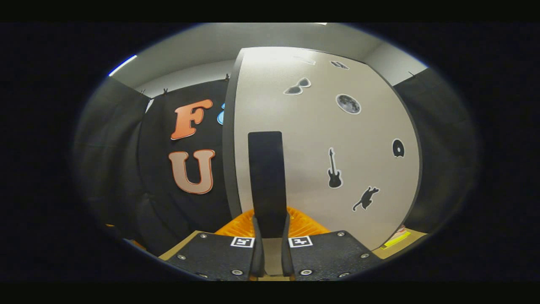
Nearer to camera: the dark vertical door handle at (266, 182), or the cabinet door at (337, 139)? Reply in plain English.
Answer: It looks like the dark vertical door handle is nearer.
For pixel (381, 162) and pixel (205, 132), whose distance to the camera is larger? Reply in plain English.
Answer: Probably pixel (205, 132).
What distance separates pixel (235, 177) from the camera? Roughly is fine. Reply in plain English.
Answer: 155 mm, roughly.
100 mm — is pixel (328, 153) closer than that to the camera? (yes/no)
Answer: no
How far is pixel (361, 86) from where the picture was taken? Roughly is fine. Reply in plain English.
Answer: The depth is 189 mm.
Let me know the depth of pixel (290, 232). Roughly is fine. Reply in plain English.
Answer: Roughly 87 mm.
